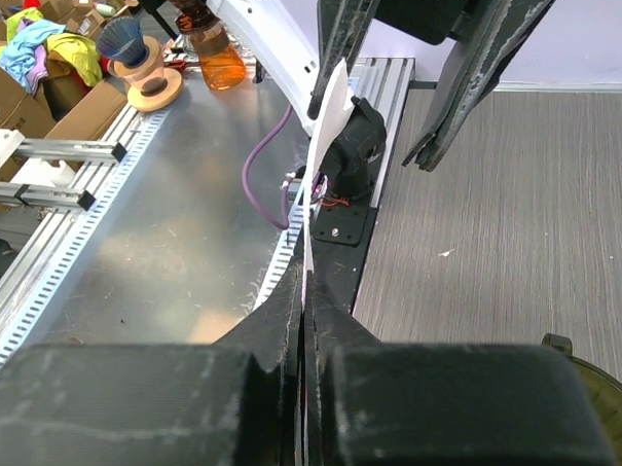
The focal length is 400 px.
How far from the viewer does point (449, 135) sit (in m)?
0.139

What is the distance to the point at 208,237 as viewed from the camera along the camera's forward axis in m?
0.621

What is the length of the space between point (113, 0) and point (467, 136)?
2.943 meters

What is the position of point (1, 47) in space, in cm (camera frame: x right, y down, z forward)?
(-175.2, -104.8, 225.4)

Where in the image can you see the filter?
(327, 129)

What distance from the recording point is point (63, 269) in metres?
0.650

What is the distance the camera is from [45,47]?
217.6cm

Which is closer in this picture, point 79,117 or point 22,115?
point 79,117

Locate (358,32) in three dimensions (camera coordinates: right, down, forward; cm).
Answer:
(1.6, -6.8, 13.5)

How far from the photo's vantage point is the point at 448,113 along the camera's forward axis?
0.138m

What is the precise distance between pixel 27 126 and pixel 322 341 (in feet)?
8.250

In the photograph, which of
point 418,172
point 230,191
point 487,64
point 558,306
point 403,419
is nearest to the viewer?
point 403,419

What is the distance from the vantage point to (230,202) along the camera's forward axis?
651 millimetres

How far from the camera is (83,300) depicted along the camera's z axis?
1.993 feet

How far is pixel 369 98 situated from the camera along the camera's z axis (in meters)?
0.708

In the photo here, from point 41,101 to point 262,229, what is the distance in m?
2.193

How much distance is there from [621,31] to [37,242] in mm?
1001

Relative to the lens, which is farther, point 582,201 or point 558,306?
point 582,201
